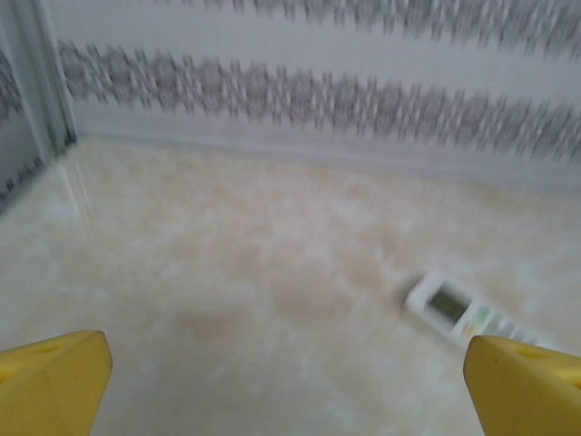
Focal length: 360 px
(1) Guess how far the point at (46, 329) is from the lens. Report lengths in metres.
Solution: Around 0.257 m
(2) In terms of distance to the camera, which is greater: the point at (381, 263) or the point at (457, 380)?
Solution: The point at (381, 263)
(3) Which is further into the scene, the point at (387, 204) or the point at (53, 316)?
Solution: The point at (387, 204)
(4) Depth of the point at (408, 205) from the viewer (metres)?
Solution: Around 0.440 m
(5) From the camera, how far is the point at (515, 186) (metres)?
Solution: Around 0.544 m
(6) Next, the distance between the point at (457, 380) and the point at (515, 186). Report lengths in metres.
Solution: Around 0.398 m
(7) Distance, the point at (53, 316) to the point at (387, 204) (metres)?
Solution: Around 0.356 m
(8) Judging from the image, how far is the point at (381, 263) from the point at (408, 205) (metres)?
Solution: Around 0.120 m
